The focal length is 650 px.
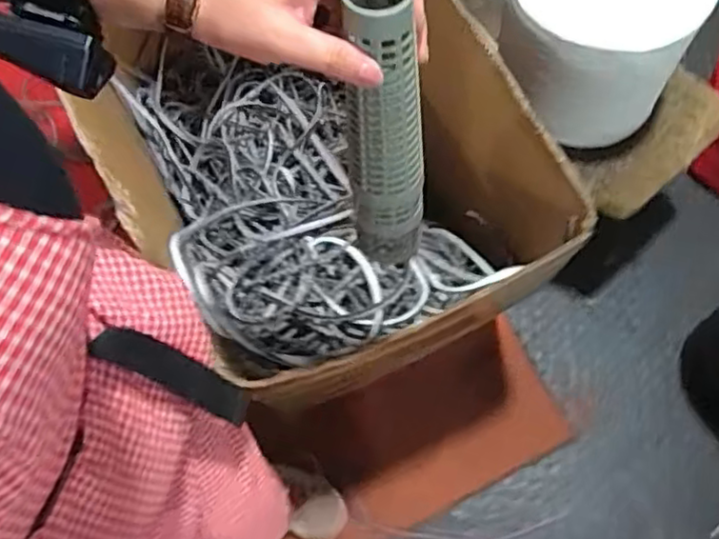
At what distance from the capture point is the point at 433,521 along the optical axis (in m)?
1.160

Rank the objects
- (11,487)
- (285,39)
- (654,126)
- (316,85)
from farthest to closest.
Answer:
1. (316,85)
2. (654,126)
3. (285,39)
4. (11,487)

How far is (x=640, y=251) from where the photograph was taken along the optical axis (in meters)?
1.232

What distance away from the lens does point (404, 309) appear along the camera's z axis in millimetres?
836

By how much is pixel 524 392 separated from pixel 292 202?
1.928ft

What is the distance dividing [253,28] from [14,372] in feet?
0.638

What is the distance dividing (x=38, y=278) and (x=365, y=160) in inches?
9.15

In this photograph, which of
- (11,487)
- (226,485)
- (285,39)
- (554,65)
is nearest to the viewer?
(11,487)

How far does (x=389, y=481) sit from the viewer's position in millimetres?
1175

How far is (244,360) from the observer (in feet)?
2.583

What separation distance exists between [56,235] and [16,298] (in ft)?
0.085

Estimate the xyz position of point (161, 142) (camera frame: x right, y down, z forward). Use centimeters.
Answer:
(-31.5, -20.6, 105.4)

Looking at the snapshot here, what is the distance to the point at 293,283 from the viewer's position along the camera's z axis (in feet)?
2.803

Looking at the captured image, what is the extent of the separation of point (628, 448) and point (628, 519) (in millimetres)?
113

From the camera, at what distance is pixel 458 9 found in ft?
2.426

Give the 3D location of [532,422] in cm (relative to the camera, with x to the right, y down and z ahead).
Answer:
(31.4, 27.1, 118.9)

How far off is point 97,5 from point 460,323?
0.583m

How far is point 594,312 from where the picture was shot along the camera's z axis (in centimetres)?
125.9

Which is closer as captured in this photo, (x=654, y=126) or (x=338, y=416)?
(x=654, y=126)

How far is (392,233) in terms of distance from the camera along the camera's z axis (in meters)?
0.488

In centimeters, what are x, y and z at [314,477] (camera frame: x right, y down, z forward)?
(-7.0, 33.9, 112.9)

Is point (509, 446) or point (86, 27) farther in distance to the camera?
point (509, 446)

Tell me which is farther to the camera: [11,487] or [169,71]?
[169,71]
